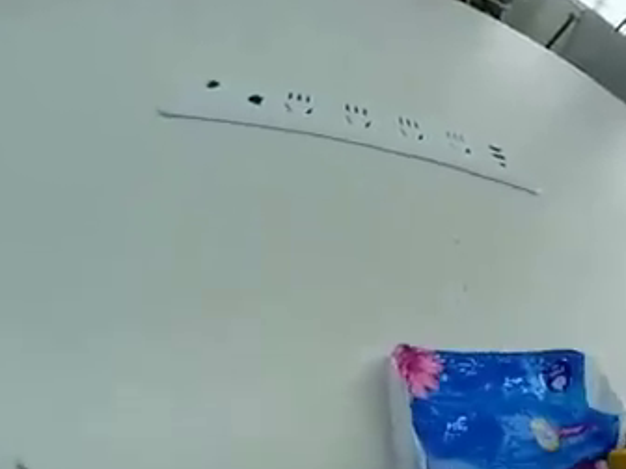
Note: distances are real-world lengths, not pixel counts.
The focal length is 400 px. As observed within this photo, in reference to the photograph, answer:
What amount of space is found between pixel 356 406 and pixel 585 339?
6.81 inches

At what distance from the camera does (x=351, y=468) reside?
13.4cm

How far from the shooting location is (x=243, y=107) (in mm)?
254

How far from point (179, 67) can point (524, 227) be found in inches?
11.17

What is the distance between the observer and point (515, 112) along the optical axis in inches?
15.46

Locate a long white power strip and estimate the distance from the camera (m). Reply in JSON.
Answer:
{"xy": [353, 131], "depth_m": 0.267}

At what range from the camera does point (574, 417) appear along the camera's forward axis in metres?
0.14

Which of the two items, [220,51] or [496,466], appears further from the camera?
[220,51]

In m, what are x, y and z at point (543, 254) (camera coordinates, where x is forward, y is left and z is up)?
(0.248, -0.163, -0.009)

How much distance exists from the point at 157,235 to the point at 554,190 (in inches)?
12.67

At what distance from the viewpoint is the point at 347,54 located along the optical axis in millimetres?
344

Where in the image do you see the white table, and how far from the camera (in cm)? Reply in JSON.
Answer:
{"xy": [92, 261], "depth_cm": 16.3}

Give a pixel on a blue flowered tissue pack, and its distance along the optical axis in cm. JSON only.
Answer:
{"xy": [498, 423], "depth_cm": 13.2}

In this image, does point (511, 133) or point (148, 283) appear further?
point (511, 133)

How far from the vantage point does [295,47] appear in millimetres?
327

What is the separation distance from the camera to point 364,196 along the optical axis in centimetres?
22.9

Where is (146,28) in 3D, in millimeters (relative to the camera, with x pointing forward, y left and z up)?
(299, 161, 188)

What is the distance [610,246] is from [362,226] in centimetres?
25.7

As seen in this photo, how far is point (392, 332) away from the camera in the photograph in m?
0.18
